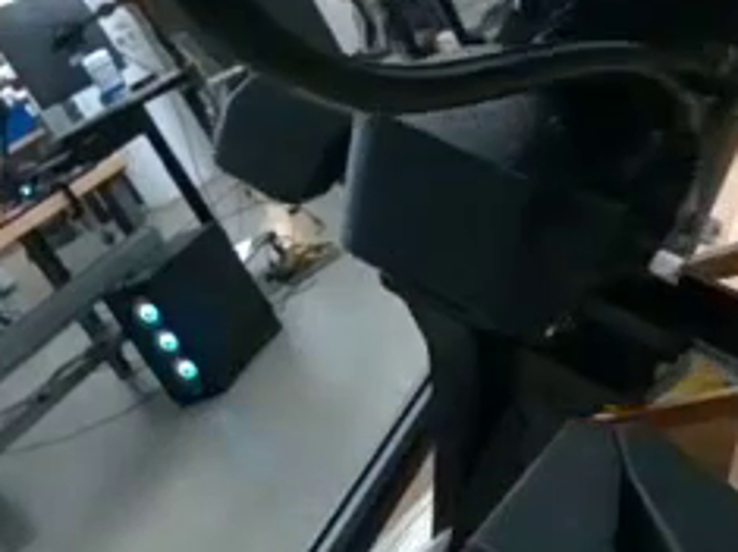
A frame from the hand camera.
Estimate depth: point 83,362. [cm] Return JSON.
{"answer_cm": 422.8}
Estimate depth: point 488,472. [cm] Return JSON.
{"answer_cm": 27.0}
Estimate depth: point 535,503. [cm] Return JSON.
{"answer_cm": 8.1}
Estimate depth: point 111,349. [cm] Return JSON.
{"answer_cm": 407.3}
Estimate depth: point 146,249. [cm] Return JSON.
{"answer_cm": 381.7}
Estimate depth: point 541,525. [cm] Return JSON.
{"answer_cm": 7.6}
